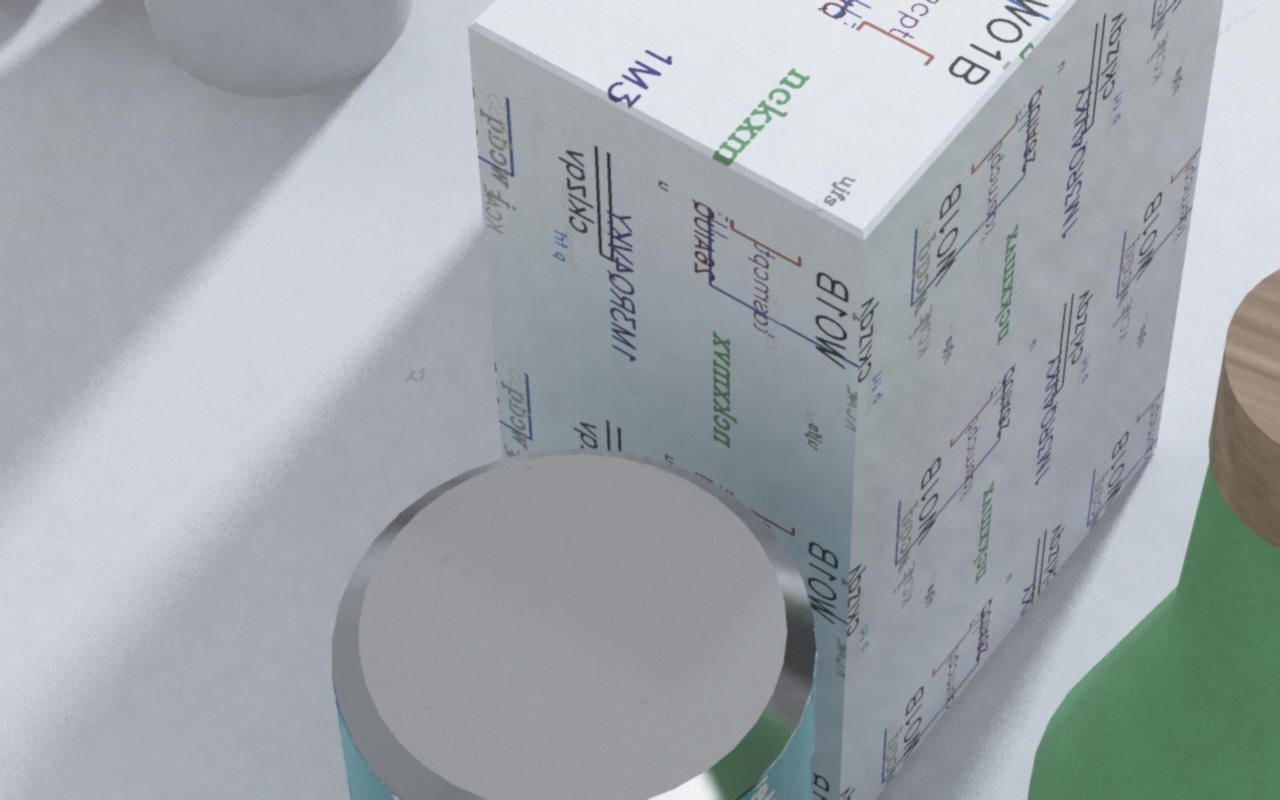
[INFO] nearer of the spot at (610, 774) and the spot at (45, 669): The spot at (610, 774).
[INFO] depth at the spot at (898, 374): 54.8 centimeters.
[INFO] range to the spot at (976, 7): 53.3 centimeters.
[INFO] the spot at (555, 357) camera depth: 58.3 centimeters.
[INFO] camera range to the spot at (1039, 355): 60.0 centimeters.
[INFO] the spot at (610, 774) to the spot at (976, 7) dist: 11.9 centimeters.
